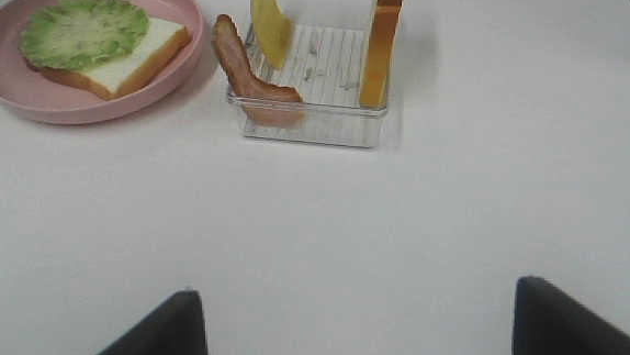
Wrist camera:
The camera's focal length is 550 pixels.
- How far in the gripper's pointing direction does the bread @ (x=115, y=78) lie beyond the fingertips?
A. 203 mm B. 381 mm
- B
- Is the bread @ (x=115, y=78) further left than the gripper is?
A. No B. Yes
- B
